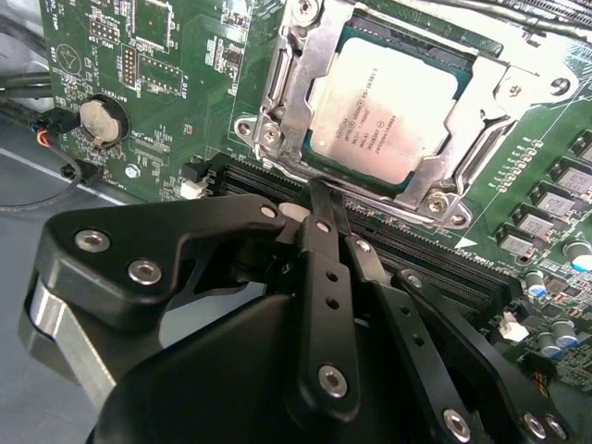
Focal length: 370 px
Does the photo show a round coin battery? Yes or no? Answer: yes
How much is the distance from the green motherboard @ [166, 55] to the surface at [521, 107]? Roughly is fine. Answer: 13 centimeters
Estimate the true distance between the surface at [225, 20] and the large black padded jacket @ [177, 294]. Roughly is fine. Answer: I can't answer that: there isn't a large black padded jacket in the photo.
